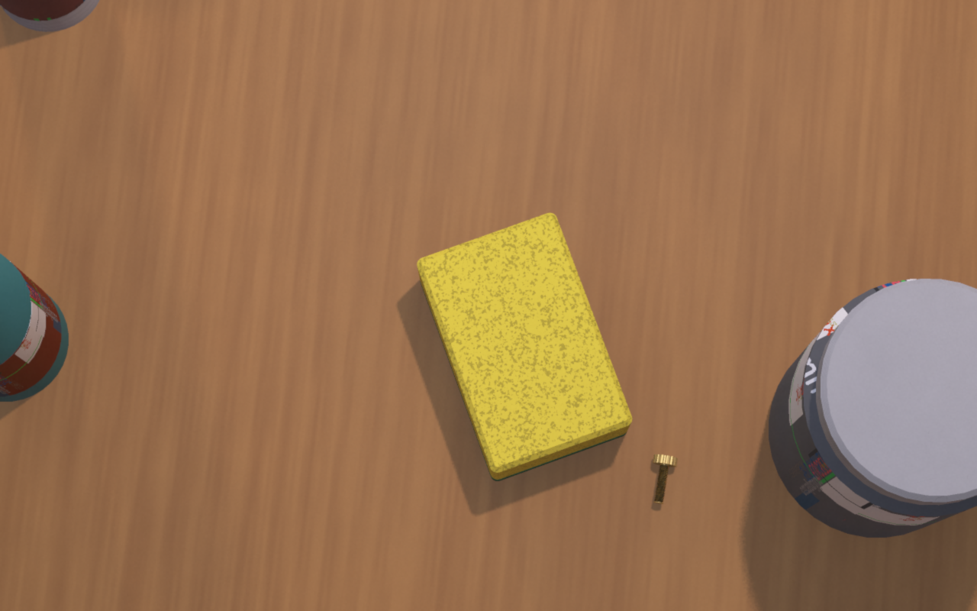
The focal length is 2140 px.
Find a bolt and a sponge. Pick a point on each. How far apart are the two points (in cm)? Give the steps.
Bolt: pixel (662, 474), depth ≈ 85.1 cm
Sponge: pixel (523, 347), depth ≈ 83.0 cm
Difference across the image ≈ 7.6 cm
Depth difference = 85.1 − 83.0 = 2.1 cm
Straight-line distance = √(difference across the image² + depth difference²) = √(7.6² + 2.1²) = 7.9 cm
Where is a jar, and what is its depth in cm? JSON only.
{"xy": [884, 412], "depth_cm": 73.3}
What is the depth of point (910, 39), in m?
0.889
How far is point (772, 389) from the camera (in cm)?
86.3
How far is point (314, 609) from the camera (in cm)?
84.8
